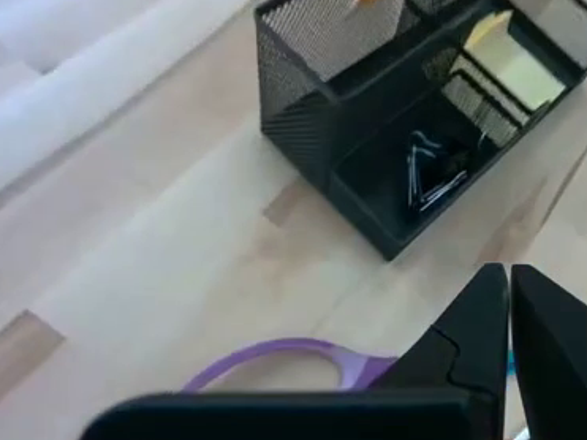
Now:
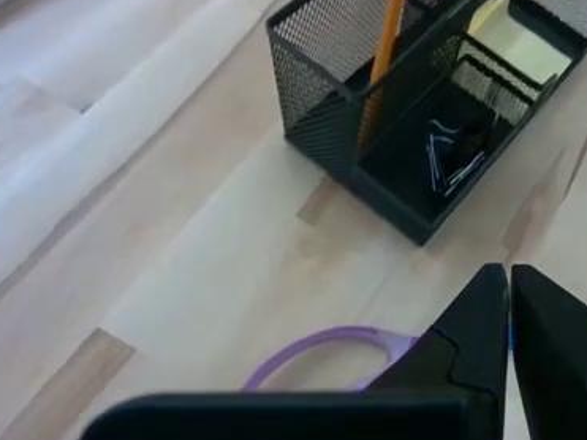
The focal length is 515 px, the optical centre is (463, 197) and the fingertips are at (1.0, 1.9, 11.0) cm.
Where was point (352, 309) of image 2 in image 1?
[307, 320]
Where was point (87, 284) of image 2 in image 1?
[22, 261]
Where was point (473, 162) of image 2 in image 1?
[454, 180]
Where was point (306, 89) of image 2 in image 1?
[288, 83]
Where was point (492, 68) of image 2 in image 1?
[485, 86]
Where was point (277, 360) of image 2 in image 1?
[217, 369]
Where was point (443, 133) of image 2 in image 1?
[426, 146]
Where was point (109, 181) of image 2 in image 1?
[62, 153]
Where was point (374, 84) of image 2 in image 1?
[360, 87]
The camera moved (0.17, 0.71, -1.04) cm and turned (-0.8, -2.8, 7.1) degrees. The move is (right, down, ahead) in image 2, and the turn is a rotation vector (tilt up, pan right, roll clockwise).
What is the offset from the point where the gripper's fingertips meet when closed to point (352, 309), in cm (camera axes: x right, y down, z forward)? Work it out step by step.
Match in image 1: (307, 320)
Lens distortion: small, but there's too little parallax to triangulate reliably
Depth ≈ 27.1 cm
Right of the camera = (x - centre x) · depth / focal length = (352 - 463) · 27.1 / 515 = -5.8 cm
Down from the camera = (y - centre y) · depth / focal length = (309 - 197) · 27.1 / 515 = 5.9 cm
From the fingertips = (right, down, depth) - fingertips = (-5.8, 5.9, 27.1) - (1.0, 1.9, 11.0) = (-6.8, 4.0, 16.1) cm
Is that point where the fingertips would close? no
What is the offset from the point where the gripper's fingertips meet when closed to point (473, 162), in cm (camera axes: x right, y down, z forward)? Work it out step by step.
Match in image 1: (454, 180)
Lens distortion: small, but there's too little parallax to triangulate reliably
Depth ≈ 30.7 cm
Right of the camera = (x - centre x) · depth / focal length = (473 - 463) · 30.7 / 515 = 0.6 cm
Down from the camera = (y - centre y) · depth / focal length = (162 - 197) · 30.7 / 515 = -2.1 cm
From the fingertips = (right, down, depth) - fingertips = (0.6, -2.1, 30.7) - (1.0, 1.9, 11.0) = (-0.4, -4.0, 19.7) cm
Is that point where the fingertips would close? no
